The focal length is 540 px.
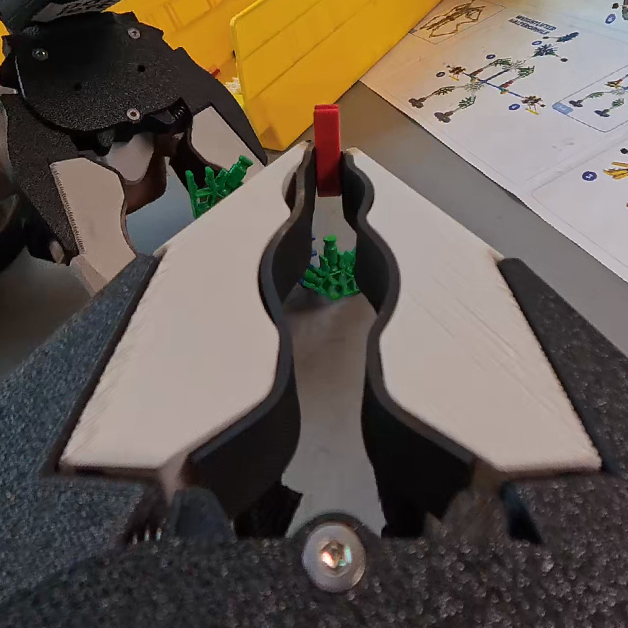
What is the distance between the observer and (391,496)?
0.20 m

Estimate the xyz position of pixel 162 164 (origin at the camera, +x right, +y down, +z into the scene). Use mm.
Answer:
(-81, -83, 285)

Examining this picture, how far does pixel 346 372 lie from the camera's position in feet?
0.80

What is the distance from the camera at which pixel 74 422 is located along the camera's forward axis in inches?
2.89

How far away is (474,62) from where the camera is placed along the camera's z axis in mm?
366

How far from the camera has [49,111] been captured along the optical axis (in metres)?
0.22

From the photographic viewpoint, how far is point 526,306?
0.09 m

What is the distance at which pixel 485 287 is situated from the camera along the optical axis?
90mm

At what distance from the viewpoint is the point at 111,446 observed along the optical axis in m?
0.07

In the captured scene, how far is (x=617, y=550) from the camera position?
2.40 inches

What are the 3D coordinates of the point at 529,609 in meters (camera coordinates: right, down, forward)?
(0.019, 0.025, 0.054)

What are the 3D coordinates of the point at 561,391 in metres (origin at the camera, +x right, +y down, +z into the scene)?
(0.033, 0.009, 0.075)
